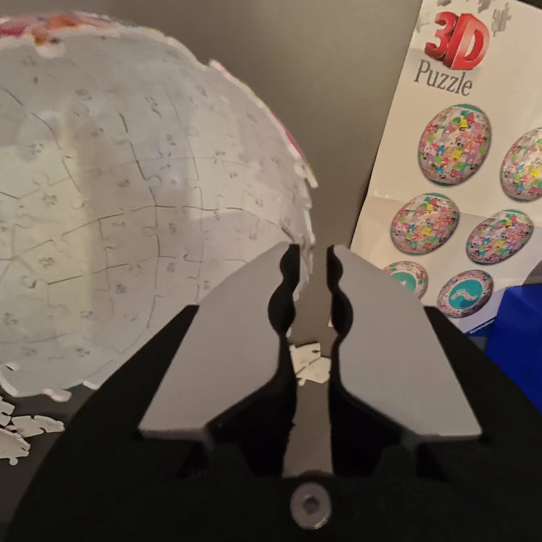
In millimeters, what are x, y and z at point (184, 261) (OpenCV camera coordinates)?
(-43, -4, 176)

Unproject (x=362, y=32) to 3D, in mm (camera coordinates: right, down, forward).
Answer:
(46, -116, 159)

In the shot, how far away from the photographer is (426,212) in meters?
0.203

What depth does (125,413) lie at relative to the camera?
0.227 ft

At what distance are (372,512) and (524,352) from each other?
0.244 metres

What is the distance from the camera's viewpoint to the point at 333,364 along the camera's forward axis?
0.246ft

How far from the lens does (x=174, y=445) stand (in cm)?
6.3

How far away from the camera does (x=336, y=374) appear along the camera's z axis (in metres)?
0.072

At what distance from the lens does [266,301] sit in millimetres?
95

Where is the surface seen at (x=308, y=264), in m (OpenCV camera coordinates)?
(0.016, -0.002, 0.132)

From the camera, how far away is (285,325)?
10.6 cm

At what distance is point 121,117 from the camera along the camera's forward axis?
14.7 centimetres

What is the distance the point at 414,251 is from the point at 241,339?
177mm

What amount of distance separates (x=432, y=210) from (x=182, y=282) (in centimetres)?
15.7

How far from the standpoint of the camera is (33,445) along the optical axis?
29.7 cm

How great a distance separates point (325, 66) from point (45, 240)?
0.499 feet
